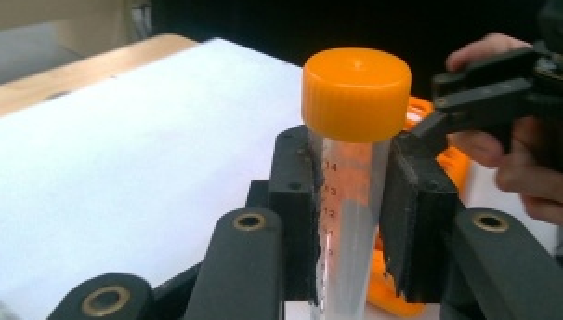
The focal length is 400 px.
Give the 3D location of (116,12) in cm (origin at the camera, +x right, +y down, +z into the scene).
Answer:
(-70.2, -63.0, 174.0)

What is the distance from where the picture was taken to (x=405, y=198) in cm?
8.0

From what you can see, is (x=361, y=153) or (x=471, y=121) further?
(x=471, y=121)

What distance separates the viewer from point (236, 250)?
0.216 feet

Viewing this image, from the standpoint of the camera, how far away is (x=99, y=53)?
192.8cm

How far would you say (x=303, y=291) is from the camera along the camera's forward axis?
0.086 m

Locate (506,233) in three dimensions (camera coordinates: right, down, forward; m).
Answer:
(0.039, 0.013, 0.067)

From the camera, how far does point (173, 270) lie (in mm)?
277

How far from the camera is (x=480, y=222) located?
7.2cm

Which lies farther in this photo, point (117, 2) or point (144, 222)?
point (117, 2)

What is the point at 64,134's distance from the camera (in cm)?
39.2

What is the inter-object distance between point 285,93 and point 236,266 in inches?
17.77

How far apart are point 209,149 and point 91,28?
1.773 m

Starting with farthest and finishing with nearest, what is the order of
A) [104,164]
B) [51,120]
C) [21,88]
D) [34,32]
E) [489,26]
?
[34,32] > [489,26] > [21,88] > [51,120] > [104,164]

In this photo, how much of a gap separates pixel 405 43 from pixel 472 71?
917mm

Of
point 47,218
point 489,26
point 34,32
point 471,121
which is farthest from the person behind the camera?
point 34,32

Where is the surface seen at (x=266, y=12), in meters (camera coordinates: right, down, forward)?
(-0.047, -0.484, 1.319)

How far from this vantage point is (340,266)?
0.098 meters

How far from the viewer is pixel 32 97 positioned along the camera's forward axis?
474 millimetres

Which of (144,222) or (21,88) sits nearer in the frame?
(144,222)

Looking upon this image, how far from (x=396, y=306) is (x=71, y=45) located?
87.22 inches

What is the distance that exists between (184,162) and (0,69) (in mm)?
1909

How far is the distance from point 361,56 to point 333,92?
0.050 ft
